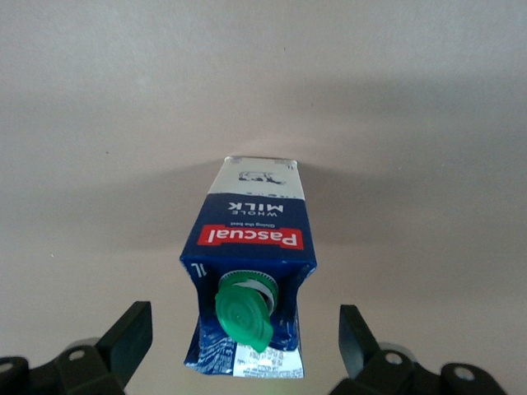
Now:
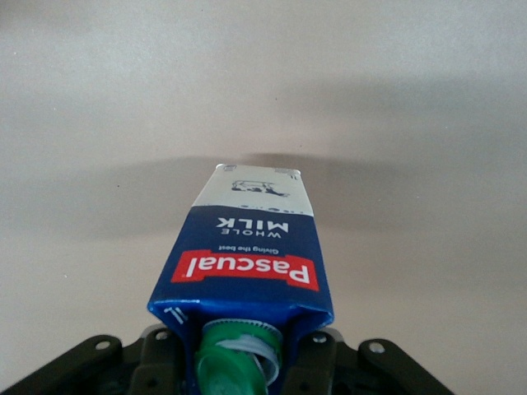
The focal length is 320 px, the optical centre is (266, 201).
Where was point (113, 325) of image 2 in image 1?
[105, 310]
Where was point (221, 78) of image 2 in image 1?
[222, 25]
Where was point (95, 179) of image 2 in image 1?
[81, 145]
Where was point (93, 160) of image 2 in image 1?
[78, 123]
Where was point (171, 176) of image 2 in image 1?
[166, 141]
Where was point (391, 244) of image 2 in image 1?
[412, 220]
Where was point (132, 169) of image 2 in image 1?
[123, 134]
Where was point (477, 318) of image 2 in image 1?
[503, 303]
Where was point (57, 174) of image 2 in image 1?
[38, 139]
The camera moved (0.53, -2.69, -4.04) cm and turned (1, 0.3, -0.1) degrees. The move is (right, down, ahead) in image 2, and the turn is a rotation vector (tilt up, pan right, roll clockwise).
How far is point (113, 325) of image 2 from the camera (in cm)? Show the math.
In image 1: (105, 310)
Lens distortion: small
Corrected for the turn = (105, 310) rotated by (-1, -0.3, 0.1) degrees = (102, 316)
Disparity in x = 102 - 113 = -11 px
Pixels from centre = 102 - 266 = -164 px
Depth = (focal length * move right - pixels from centre * move ahead) / disparity = (320 * 0.53 - (-164) * (-4.04)) / (-11) = (169.6 - 662.56) / (-11) = -492.96 / (-11) = 44.8 cm
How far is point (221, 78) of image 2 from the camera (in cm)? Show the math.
In image 1: (222, 25)
Lens distortion: small
Corrected for the turn = (222, 25) rotated by (-1, -0.3, 0.1) degrees = (221, 32)
Disparity in y = 32 - 78 = -46 px
Pixels from centre = 32 - 201 = -169 px
Depth = (focal length * move down - pixels from centre * move ahead) / disparity = (320 * (-2.69) - (-169) * (-4.04)) / (-46) = (-860.8 - 682.76) / (-46) = -1543.56 / (-46) = 33.6 cm
